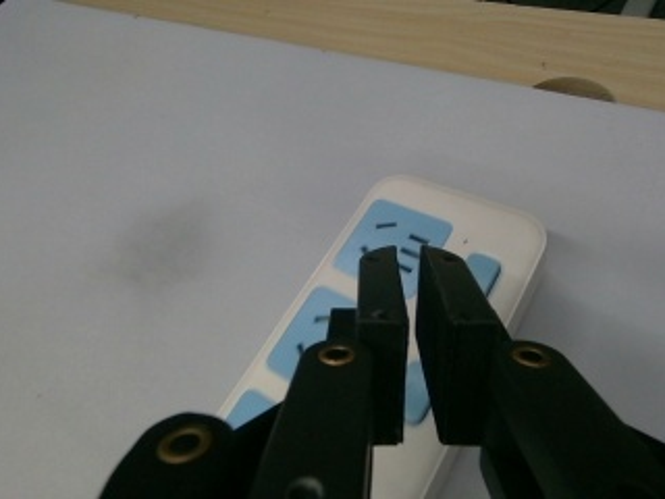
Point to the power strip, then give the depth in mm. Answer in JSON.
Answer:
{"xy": [512, 244], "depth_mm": 151}

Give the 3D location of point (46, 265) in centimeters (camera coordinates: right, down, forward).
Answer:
(-15.6, 0.9, 25.6)

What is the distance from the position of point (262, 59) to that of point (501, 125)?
167 millimetres

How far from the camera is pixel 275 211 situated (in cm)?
22.7

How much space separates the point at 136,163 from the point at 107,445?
0.16 m

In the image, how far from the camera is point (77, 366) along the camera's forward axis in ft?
0.70

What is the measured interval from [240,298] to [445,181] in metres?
0.11

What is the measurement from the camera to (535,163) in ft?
0.65

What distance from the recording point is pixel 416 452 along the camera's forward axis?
12.6 cm

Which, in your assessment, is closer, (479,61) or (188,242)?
(188,242)

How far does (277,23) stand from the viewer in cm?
35.3

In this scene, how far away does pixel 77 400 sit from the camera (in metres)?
0.20

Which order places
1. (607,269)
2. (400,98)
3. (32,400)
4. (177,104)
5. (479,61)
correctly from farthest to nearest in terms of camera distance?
(177,104) → (479,61) → (400,98) → (32,400) → (607,269)

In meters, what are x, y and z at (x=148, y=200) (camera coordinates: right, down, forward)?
(-0.102, -0.027, 0.259)

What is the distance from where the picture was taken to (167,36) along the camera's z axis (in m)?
0.35

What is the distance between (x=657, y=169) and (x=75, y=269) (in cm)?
28.3

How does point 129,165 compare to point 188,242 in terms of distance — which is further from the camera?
point 129,165

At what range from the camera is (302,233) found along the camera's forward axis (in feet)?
0.70
